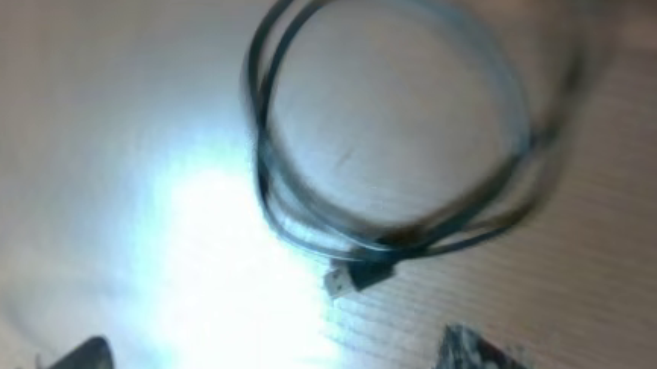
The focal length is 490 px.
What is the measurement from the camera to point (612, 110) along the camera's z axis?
20.7 centimetres

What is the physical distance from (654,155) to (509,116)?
57 millimetres

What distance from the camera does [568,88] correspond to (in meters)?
0.206

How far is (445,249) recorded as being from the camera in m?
0.233

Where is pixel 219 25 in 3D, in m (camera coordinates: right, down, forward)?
(-0.048, -0.069, 0.212)

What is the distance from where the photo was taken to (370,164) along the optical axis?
0.224m

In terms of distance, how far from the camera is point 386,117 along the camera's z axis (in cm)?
21.7

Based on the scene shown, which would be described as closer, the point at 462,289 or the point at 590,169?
the point at 590,169

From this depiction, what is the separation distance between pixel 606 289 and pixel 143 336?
23.5 centimetres

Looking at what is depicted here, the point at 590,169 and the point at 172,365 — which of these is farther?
the point at 172,365

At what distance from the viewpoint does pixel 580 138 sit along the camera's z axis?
0.212 metres

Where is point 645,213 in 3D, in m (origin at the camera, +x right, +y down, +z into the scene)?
(0.129, 0.012, 0.219)

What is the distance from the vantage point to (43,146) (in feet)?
0.787

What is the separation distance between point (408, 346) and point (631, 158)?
128 mm

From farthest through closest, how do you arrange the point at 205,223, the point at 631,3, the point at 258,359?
1. the point at 258,359
2. the point at 205,223
3. the point at 631,3

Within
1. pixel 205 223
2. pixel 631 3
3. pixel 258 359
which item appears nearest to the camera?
pixel 631 3

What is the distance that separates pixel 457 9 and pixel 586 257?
0.393 feet

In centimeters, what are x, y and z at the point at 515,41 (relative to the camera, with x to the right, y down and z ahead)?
(7.1, -5.5, 20.3)

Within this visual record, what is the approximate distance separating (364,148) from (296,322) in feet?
0.328

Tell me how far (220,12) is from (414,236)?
0.432 ft

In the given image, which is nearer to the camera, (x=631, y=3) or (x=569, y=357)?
(x=631, y=3)

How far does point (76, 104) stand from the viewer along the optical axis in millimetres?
230

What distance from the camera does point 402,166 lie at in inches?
8.78
